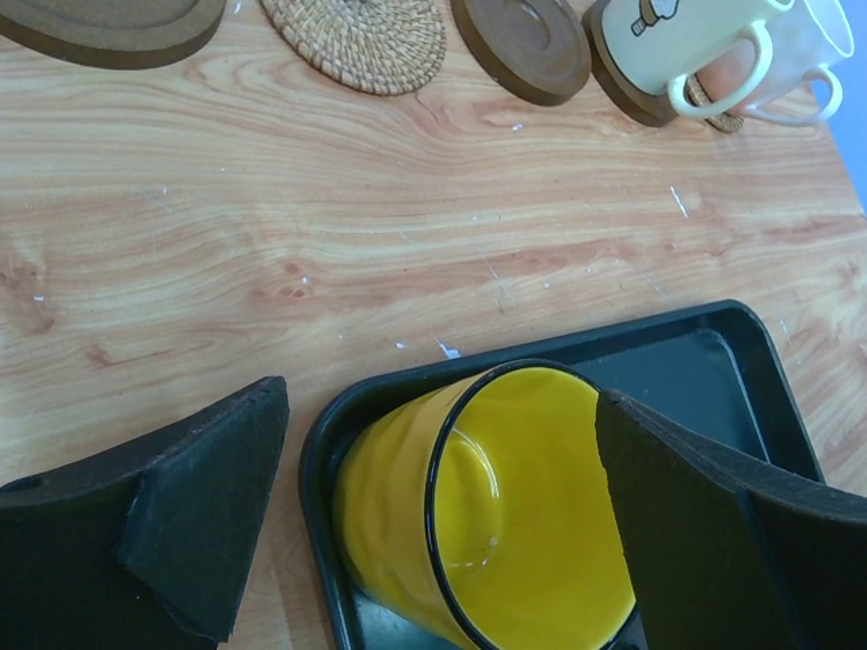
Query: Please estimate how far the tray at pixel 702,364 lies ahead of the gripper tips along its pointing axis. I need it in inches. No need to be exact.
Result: Around 5 in to go.
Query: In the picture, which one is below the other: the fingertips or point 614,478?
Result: Point 614,478 appears below the fingertips in the picture.
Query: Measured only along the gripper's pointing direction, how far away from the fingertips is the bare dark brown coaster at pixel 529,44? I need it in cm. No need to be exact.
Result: Around 28 cm forward.
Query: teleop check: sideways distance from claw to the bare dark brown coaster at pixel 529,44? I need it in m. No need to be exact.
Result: Roughly 0.05 m right.
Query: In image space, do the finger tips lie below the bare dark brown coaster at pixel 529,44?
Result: Yes.
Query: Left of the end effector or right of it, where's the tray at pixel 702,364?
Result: Confirmed: right.
